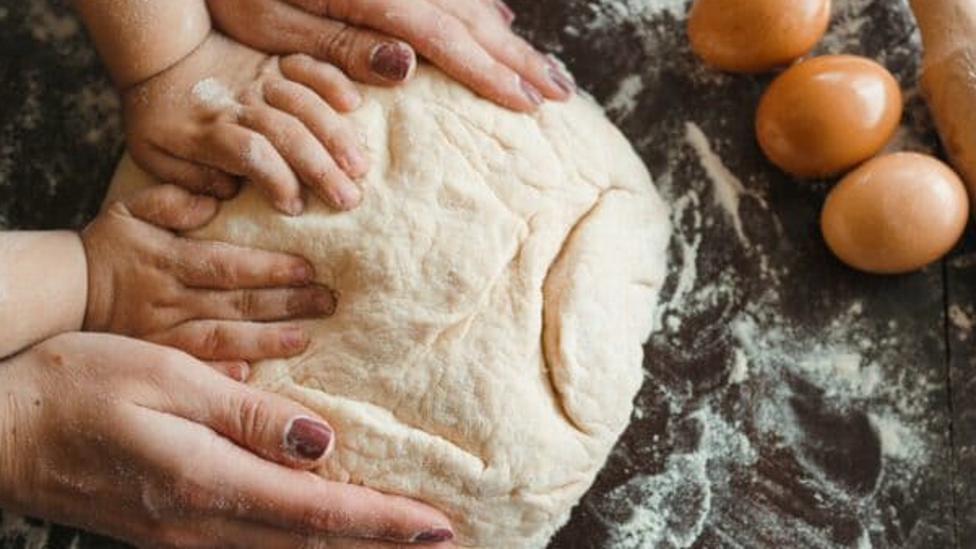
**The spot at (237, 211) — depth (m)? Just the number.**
0.605

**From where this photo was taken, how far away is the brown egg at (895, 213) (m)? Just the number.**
0.612

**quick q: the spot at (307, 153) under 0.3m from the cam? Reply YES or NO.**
NO

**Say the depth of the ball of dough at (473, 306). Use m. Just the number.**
0.597

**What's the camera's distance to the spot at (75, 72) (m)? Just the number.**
0.682

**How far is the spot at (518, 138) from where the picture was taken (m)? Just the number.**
0.622

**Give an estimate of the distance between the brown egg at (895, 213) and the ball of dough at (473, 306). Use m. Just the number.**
0.164

